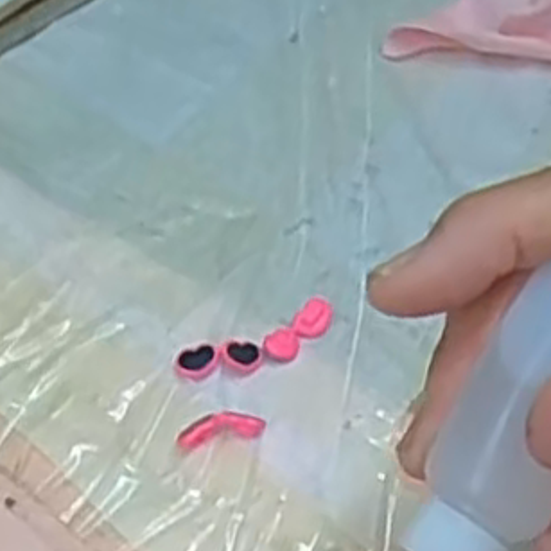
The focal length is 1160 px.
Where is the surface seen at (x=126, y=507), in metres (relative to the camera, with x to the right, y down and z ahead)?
(-0.039, 0.060, 0.298)

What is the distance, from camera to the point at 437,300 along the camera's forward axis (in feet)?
0.64

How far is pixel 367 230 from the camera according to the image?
364 millimetres

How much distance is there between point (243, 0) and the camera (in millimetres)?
432

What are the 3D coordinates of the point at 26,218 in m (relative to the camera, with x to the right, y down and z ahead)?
(-0.077, -0.018, 0.361)

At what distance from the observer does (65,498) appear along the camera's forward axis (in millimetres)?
300

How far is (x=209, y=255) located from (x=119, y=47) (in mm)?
102

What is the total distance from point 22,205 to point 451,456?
0.670ft

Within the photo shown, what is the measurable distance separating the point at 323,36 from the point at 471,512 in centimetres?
26.2

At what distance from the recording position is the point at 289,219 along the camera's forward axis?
0.37m

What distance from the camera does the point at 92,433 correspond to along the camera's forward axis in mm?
312

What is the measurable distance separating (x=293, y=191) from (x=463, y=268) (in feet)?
0.61

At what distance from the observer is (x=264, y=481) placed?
0.30 meters

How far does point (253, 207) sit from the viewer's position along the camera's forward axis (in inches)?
14.56

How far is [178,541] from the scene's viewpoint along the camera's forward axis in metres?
0.29

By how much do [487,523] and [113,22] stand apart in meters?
0.28

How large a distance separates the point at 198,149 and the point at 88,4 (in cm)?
8.3

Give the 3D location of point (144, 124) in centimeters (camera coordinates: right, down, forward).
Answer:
(-4.4, -5.1, 39.4)
